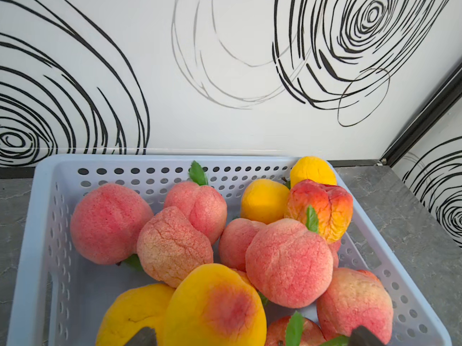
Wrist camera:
### How much jaw opening does the red blush at (234, 309) require in inches? Leave out the unit.
1.1

### Depth estimate for the red blush at (234, 309), please. In inches, please. Leave out the unit.
5.7

